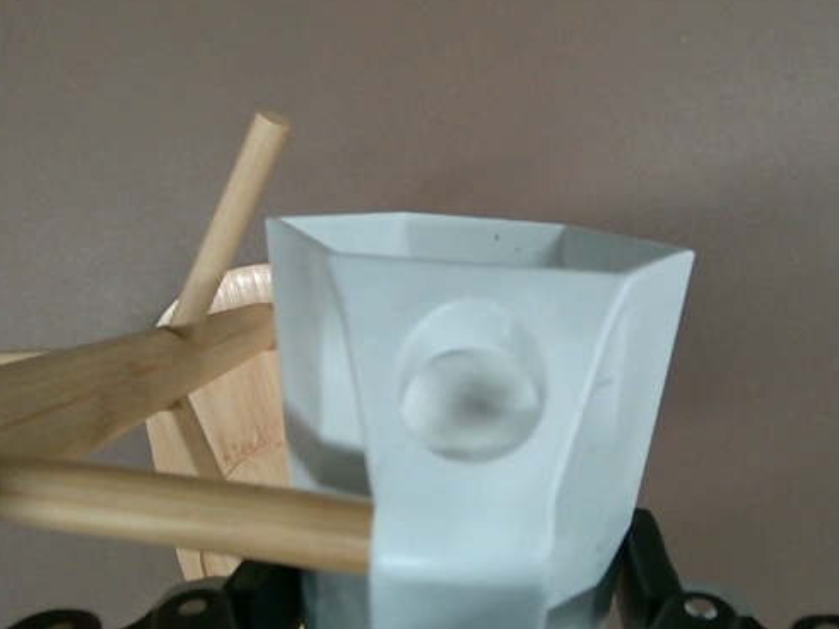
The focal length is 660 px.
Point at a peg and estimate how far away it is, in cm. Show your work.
Pixel: (159, 505)
Edges: (157, 545), (166, 473)
Apparent size = √((166 - 157)² + (545 - 473)²) = 73 px
True size ≈ 1.0 cm
Distance = focal length × true size / apparent size = 660 × 1.0 / 73 = 9.0 cm
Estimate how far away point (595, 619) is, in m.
0.13
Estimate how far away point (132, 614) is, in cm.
34.7
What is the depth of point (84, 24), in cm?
32.6
